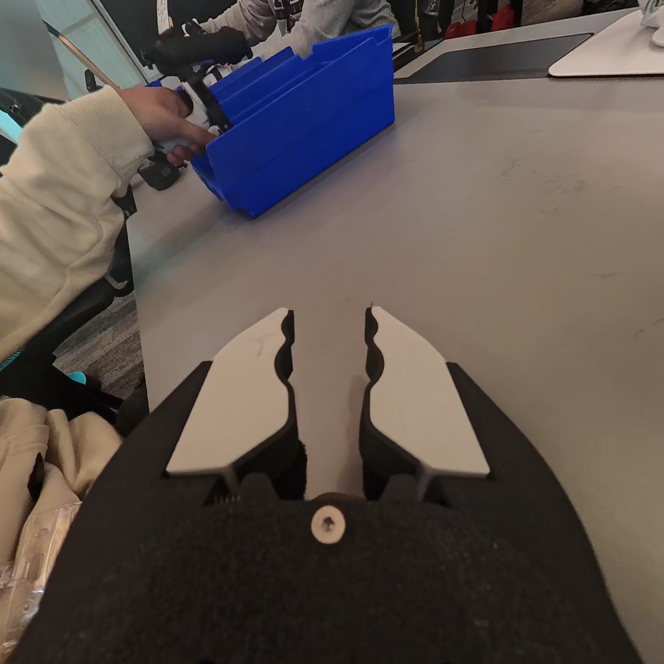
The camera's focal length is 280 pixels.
<question>am i right that the surface at [525, 105] is further from camera than the surface at [211, 69]</question>
<answer>no</answer>
<question>Distance of the surface at [110, 136] from the lens?</question>
<answer>It's about 333 mm away.</answer>
<question>Distance, the surface at [110, 136] to the surface at [269, 434]?</question>
<answer>Straight line: 446 mm.</answer>
<question>Camera-to-surface at [269, 434] range?</question>
<answer>I'd estimate 69 mm.</answer>
<question>Say how far the surface at [353, 381] is from the surface at [525, 105].</question>
<answer>I get 384 mm.</answer>
<question>What's the length of the vector from the surface at [583, 40] to the surface at [211, 69]?</question>
<answer>That's roughly 896 mm.</answer>
<question>Tell me the distance from the viewpoint to the surface at [583, 40].</question>
<answer>Estimated at 365 mm.</answer>
<question>Please report the distance between the lens and the surface at [618, 501].</question>
<answer>It's roughly 117 mm from the lens.</answer>
